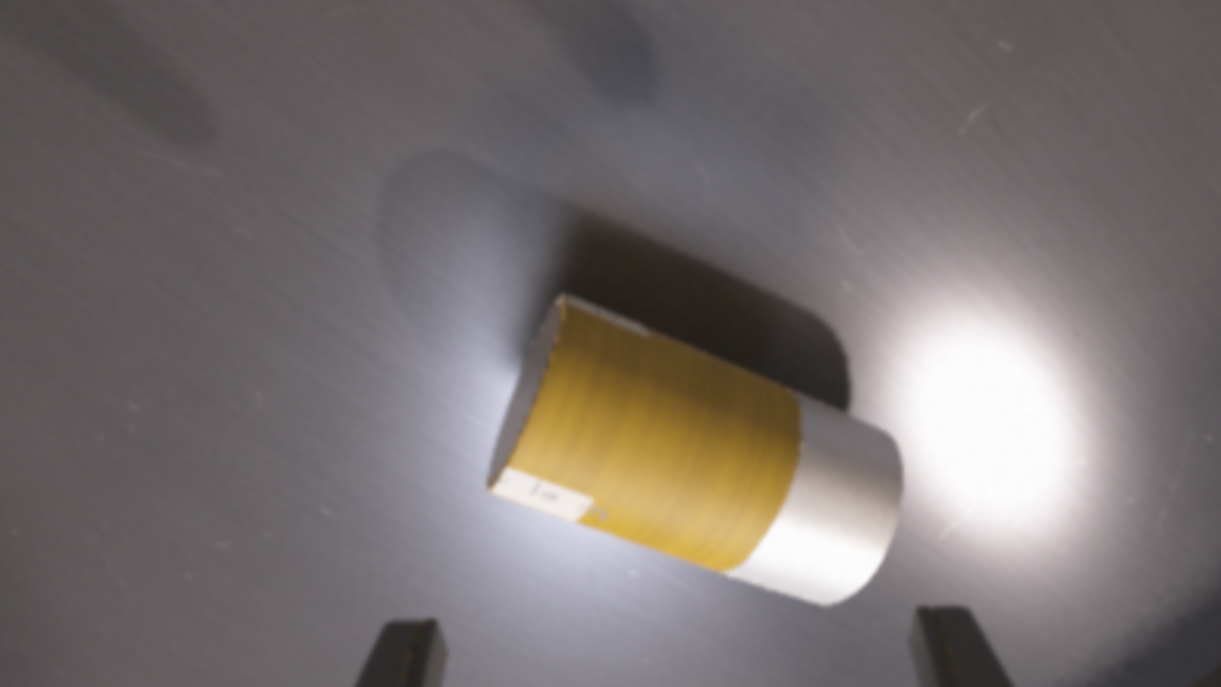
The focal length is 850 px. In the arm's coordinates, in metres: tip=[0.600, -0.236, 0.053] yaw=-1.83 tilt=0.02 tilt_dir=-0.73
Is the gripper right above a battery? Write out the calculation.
Battery: at (695, 456)
Where the gripper would land: (672, 500)
Error right in the image ≈ 0.004 m
Error up in the image ≈ 0.005 m
Image right, in the arm's axes = (cos(yaw), sin(yaw)) = (cos(-1.83), sin(-1.83)) = (-0.256, -0.967)
Image up, in the arm's axes = (-sin(yaw), cos(yaw)) = (0.967, -0.256)
Move = error right × image right + error up × image up = 0.004 × (-0.256, -0.967) + 0.005 × (0.967, -0.256) = (0.004, -0.005) m
Goal = tip + move = (0.600, -0.236) + (0.004, -0.005) = (0.604, -0.241) m
Length of the move = √(0.004² + (-0.005)²) = 0.006 m
Lined up (within 0.02 m)? 0.006 < 0.02, so yes
